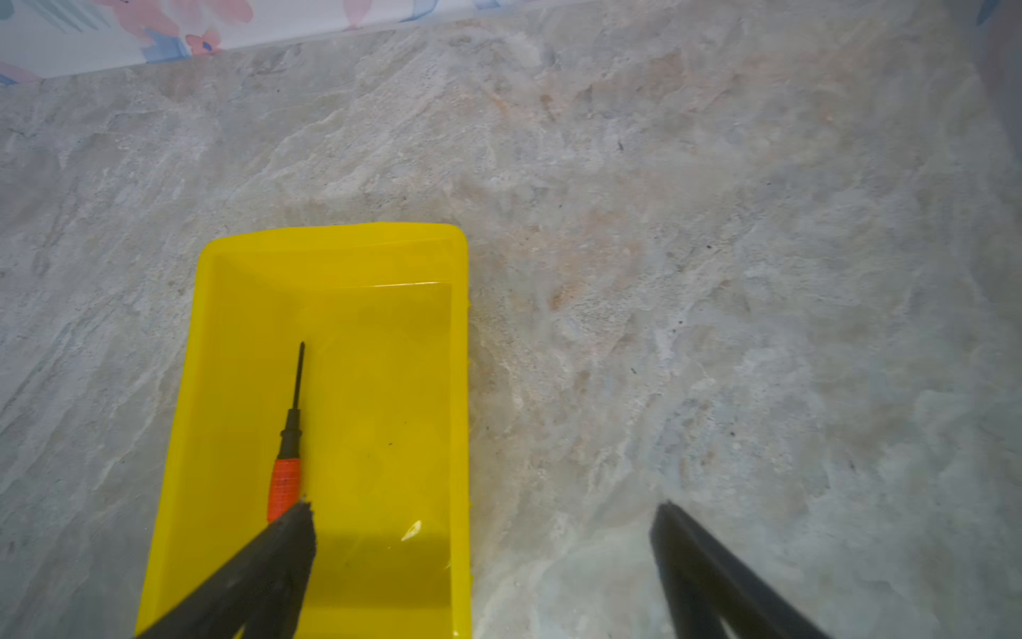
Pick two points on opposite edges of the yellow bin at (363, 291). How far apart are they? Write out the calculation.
Real span: about 17.6 cm
Edge pixels: (172, 430), (467, 430)
Span in pixels = 467 - 172 = 295 px
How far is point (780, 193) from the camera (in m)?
0.300
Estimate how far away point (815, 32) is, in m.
0.336
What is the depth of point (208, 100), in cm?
37.3
